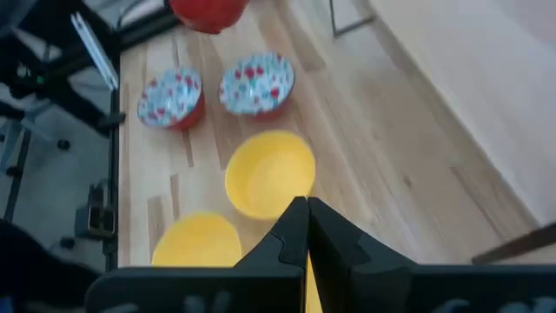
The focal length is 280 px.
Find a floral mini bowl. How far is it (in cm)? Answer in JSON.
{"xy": [257, 82], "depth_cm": 46.9}
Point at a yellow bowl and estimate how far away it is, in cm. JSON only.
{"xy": [271, 165], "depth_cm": 40.7}
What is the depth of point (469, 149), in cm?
34.7
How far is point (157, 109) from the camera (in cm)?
49.5
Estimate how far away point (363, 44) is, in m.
0.468
